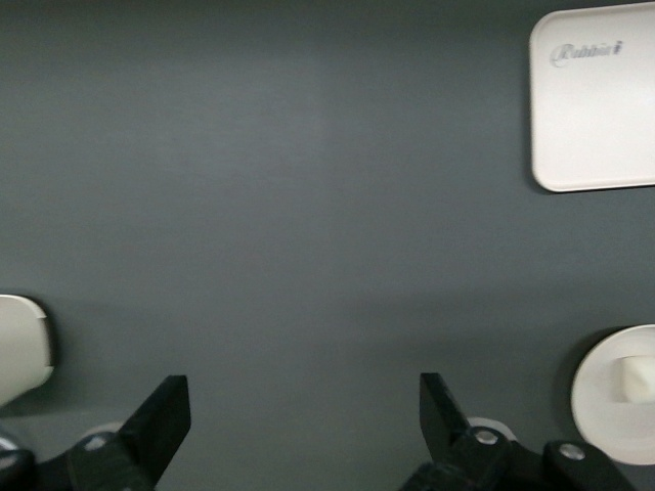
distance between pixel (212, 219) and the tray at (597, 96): 20.7 in
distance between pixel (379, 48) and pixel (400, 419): 19.9 in
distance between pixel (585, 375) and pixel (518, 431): 4.8 in
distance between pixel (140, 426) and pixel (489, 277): 19.7 in
